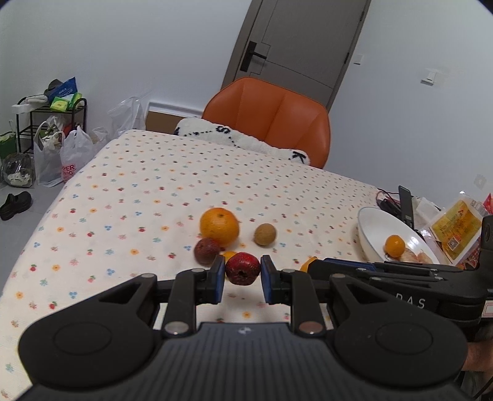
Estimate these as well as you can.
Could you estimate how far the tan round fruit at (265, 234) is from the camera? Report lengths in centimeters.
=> 25.8 cm
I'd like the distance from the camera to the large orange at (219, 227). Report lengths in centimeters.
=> 22.6 cm
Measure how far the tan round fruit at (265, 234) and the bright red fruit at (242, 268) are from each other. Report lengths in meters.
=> 0.120 m
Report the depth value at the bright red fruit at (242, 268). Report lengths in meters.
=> 0.142 m
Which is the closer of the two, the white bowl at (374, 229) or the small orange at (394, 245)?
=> the small orange
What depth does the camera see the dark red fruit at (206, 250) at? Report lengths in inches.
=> 8.2 in
